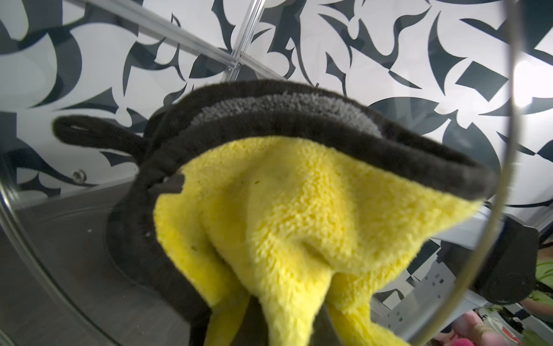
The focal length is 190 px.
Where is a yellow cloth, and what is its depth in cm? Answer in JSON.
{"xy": [287, 221], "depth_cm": 5.9}
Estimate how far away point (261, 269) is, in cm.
6.1
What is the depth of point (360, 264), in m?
0.06
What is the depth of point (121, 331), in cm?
31.8
